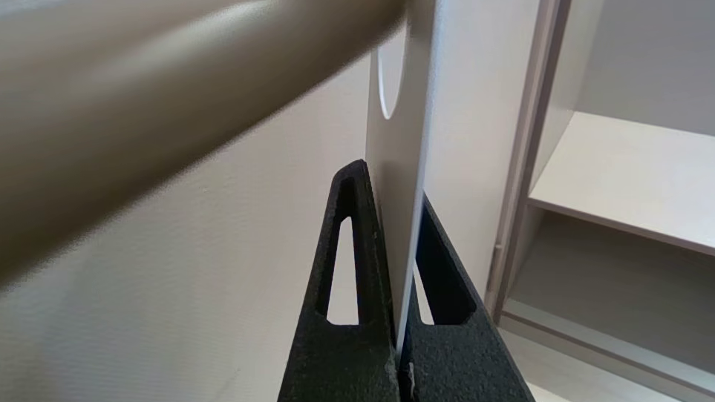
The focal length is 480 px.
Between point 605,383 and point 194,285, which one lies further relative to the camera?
point 605,383

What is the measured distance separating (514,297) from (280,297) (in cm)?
100.6

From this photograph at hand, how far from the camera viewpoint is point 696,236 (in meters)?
0.894

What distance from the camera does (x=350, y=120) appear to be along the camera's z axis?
1.009 feet

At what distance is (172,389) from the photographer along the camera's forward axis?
8.70 inches

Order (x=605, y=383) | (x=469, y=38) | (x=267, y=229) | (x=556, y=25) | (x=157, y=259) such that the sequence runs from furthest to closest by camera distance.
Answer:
(x=605, y=383), (x=556, y=25), (x=469, y=38), (x=267, y=229), (x=157, y=259)

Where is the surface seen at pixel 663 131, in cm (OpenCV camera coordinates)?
(69.8, -15.9, 113.4)

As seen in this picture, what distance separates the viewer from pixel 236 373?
0.266 m

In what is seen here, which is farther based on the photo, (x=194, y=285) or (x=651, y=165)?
(x=651, y=165)

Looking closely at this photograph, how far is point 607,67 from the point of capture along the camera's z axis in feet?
3.743

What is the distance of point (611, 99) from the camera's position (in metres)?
1.172

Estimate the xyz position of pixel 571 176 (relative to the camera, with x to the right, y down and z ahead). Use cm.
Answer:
(44.7, -5.1, 103.8)

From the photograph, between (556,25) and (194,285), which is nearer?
(194,285)

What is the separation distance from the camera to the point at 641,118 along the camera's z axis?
1160mm

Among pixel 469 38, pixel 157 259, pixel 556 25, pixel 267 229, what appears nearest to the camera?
pixel 157 259

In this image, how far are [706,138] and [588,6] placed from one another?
43.3 centimetres

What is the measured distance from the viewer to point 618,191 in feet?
3.279

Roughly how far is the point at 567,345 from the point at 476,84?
2.567 feet

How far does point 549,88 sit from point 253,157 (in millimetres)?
767

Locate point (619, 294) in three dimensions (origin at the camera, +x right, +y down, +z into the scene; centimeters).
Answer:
(62.3, 22.4, 118.0)

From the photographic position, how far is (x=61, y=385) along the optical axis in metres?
0.167

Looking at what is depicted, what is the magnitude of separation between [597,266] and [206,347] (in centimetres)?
122.4

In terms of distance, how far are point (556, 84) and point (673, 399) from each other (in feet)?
2.300
